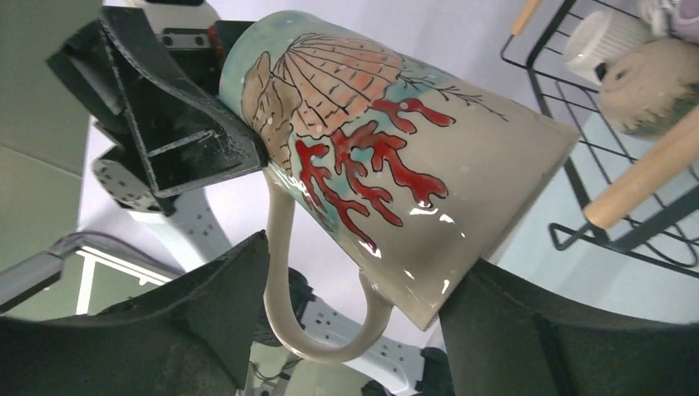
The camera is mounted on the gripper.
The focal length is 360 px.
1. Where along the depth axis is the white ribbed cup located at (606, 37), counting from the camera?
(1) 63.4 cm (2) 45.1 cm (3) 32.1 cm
2
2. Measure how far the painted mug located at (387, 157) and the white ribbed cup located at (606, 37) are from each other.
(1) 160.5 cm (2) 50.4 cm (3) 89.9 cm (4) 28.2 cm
2
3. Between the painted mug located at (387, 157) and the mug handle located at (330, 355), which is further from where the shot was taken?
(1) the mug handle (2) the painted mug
1
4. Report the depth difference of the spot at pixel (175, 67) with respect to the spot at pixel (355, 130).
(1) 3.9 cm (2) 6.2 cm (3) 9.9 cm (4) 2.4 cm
2
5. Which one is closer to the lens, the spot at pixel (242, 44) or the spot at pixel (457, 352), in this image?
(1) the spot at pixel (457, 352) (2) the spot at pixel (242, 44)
1
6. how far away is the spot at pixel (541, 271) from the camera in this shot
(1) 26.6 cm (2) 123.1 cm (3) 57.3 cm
3
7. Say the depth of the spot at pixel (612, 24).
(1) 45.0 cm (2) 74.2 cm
1
